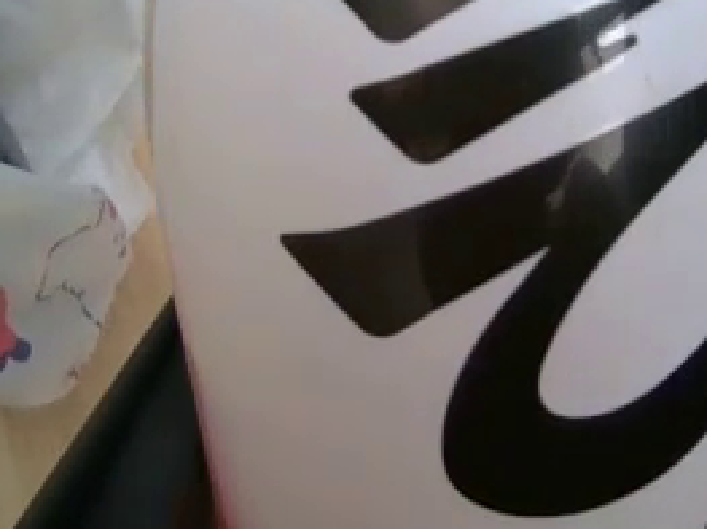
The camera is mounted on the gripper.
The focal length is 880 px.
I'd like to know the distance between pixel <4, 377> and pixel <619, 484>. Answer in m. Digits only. 0.212
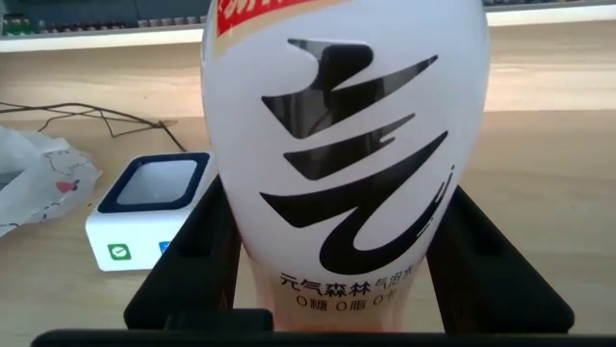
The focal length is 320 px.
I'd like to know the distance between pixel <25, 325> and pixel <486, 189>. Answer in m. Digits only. 0.442
